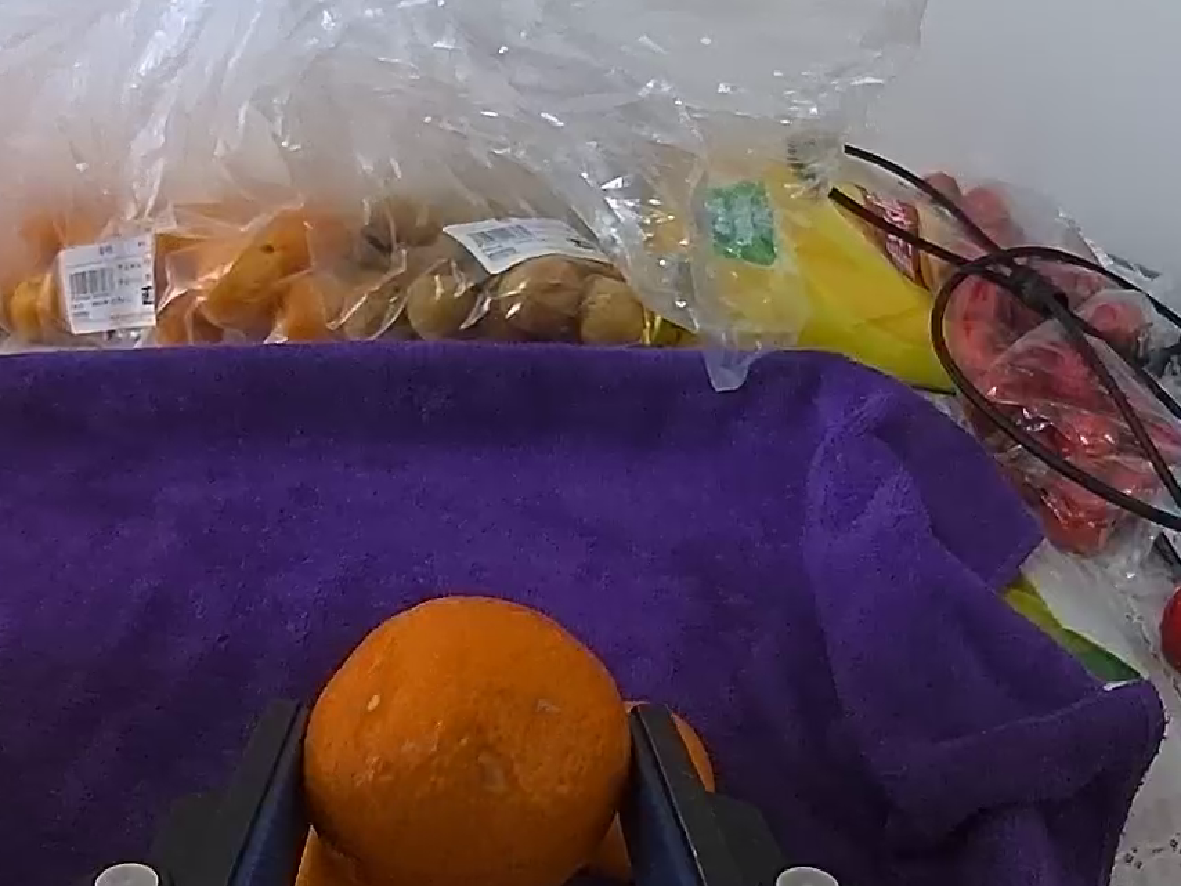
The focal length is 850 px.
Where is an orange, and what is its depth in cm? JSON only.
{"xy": [469, 737], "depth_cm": 9.3}
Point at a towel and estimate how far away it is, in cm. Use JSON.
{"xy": [101, 556], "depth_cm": 23.0}
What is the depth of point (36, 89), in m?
0.23
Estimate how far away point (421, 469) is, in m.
0.25
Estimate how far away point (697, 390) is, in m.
0.24
